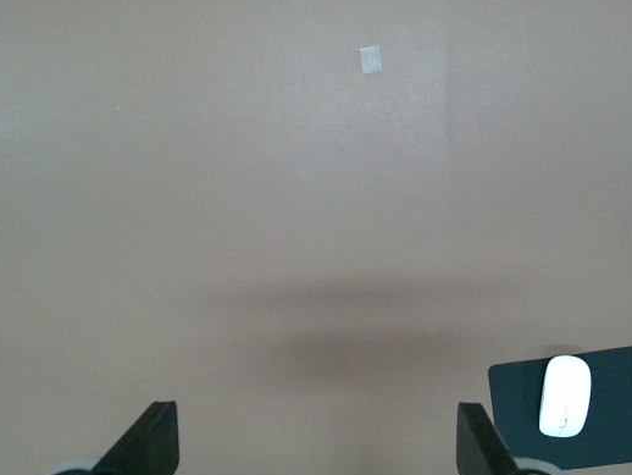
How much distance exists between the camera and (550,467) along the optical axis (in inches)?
23.96

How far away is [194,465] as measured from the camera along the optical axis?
685 mm

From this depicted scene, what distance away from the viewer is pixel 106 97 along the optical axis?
0.619 meters

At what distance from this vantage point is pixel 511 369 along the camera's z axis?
60.5 cm

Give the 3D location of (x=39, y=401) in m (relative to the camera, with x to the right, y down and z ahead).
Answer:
(-0.393, 0.233, 0.699)

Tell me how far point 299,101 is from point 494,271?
327 millimetres

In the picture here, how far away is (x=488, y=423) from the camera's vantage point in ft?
0.424

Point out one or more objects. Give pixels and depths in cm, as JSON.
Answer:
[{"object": "mouse", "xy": [564, 396], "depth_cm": 58.8}]

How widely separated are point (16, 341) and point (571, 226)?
0.765 metres

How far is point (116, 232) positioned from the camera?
2.114 feet

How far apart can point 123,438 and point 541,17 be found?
23.87 inches

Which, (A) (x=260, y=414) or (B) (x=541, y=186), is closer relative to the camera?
(B) (x=541, y=186)

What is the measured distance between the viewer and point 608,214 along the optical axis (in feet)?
1.846

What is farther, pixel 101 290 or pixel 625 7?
pixel 101 290

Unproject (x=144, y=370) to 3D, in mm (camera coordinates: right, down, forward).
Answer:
(-237, 185, 672)

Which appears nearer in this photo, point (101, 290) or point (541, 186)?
point (541, 186)

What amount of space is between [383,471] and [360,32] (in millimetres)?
582

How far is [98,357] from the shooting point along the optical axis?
677mm
